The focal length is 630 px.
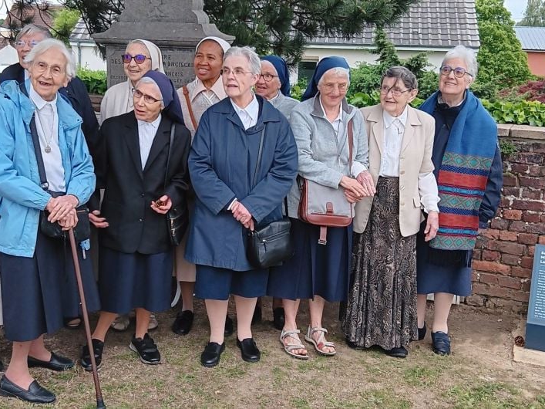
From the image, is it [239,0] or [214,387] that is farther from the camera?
[239,0]

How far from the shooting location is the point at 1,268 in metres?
3.05

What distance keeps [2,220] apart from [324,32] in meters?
4.20

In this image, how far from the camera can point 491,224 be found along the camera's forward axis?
4953 mm

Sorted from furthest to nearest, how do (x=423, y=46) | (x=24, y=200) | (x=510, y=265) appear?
1. (x=423, y=46)
2. (x=510, y=265)
3. (x=24, y=200)

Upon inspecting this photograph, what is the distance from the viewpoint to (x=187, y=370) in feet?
12.1

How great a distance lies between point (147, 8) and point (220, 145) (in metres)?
1.86

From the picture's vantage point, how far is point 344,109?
3.82 metres

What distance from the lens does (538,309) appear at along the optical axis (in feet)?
14.4

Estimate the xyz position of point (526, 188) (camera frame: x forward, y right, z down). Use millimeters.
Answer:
(4848, 1902, -119)

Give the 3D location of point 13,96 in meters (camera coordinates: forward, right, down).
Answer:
(2.99, -1.25, -0.52)

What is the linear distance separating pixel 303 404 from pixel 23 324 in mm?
1511

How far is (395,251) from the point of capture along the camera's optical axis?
3864mm

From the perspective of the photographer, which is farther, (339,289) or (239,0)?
(239,0)

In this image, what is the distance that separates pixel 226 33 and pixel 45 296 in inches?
132

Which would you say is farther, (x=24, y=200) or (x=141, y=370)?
(x=141, y=370)

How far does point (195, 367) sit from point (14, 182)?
1.54 meters

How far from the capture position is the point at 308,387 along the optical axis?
3.58m

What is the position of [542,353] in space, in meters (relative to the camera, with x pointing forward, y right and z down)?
(4.27, 1.78, 0.98)

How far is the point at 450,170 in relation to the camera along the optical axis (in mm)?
3932

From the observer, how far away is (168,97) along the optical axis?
3.46 m

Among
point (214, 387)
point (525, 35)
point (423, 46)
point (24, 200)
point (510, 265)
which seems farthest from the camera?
point (525, 35)

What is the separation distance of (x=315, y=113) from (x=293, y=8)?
2830 millimetres
